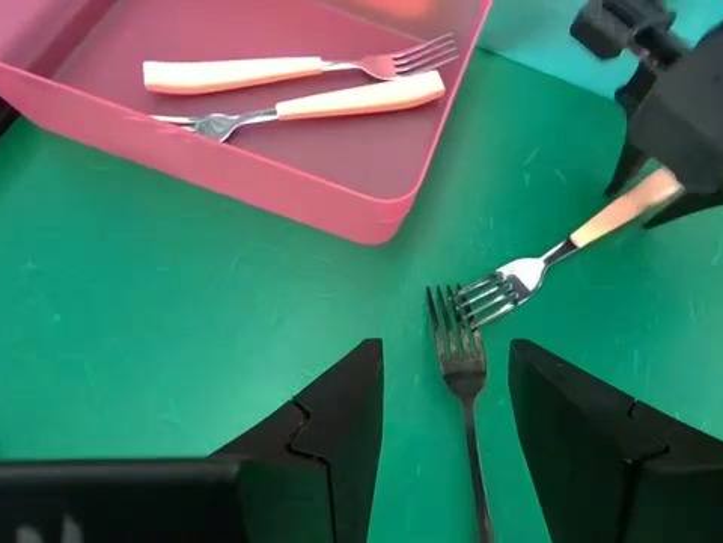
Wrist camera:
how much do we translate the arm in the plane perpendicular to the gripper's axis to target the tan-handled fork seen at column 172, row 77
Reply in plain English.
Answer: Correction is 6.0 in left and 2.7 in up.
Tell me if the dark black metal fork seen at column 460, row 344 is further right than the fingers. (yes/no)
Answer: yes
How far is it, along the gripper's heading, from the fingertips to the tan-handled fork seen at column 172, row 77? Reply in plain English.
Answer: It's 8.9 in.
